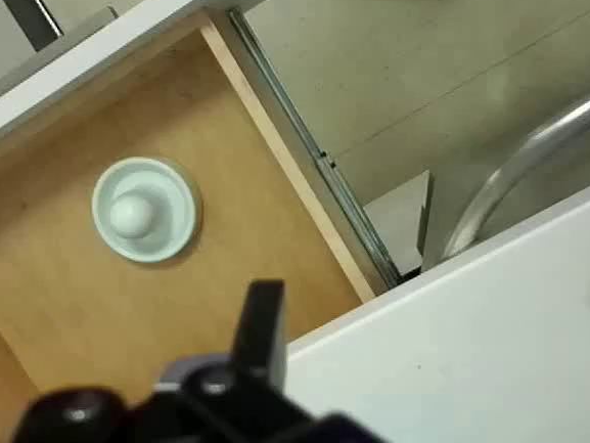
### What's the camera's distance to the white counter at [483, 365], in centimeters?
That's 52.9 cm.

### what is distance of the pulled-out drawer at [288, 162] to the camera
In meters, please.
I'd say 0.608 m.

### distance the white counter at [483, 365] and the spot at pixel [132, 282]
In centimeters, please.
36.6 cm or so.

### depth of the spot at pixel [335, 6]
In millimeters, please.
The camera is 1426 mm from the spot at pixel [335, 6].

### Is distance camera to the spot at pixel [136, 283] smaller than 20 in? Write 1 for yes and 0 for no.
0

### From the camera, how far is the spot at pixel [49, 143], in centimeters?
The depth is 72.7 cm.

